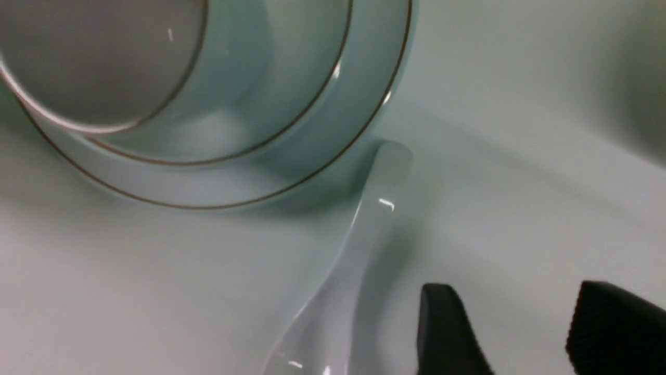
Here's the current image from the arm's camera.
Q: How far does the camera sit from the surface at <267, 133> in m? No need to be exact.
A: 0.21 meters
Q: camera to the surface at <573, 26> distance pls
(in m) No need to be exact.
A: 0.21 meters
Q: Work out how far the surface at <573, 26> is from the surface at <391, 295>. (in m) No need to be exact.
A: 0.15 meters
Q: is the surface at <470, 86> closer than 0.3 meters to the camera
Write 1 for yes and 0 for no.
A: 1
